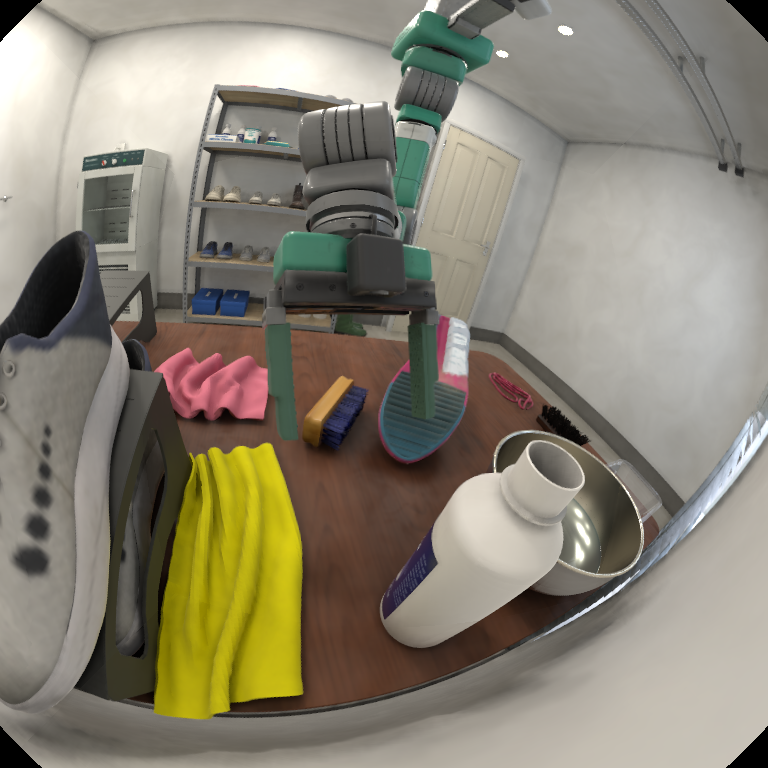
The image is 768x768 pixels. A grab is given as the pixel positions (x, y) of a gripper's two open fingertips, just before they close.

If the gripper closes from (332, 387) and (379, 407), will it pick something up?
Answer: No

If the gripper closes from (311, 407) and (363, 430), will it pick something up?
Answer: Yes

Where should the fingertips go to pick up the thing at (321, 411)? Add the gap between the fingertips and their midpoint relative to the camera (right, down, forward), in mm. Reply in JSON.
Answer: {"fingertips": [[303, 408], [365, 438]], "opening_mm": 89, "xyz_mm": [-62, 48, 379]}

